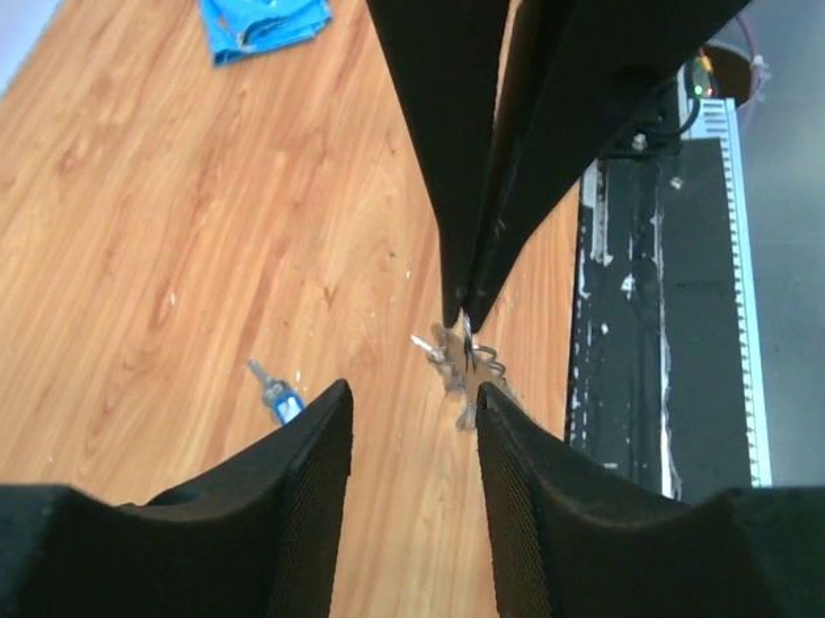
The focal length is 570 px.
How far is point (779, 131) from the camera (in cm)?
48.8
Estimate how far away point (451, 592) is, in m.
0.37
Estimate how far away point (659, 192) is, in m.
0.48
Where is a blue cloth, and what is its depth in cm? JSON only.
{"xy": [253, 26], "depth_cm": 64.7}
